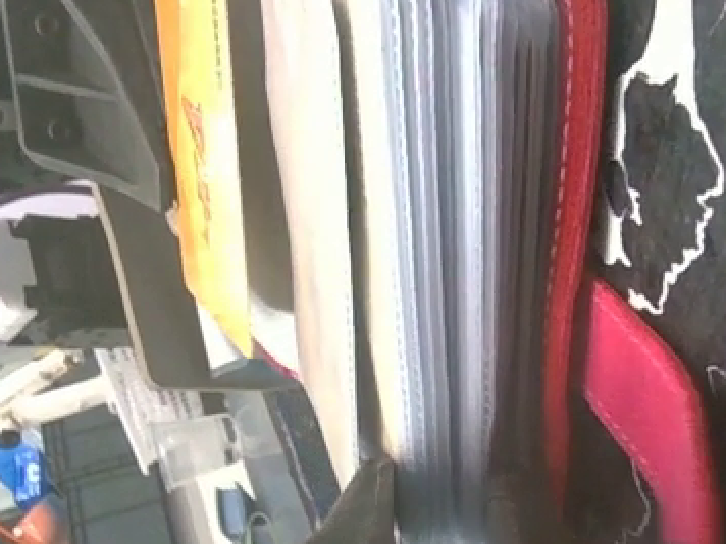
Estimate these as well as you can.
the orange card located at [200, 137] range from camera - 19.8 centimetres
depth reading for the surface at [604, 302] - 12.1 centimetres
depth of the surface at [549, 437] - 13.3 centimetres
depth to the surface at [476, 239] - 12.0 centimetres
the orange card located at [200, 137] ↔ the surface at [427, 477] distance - 9.9 centimetres
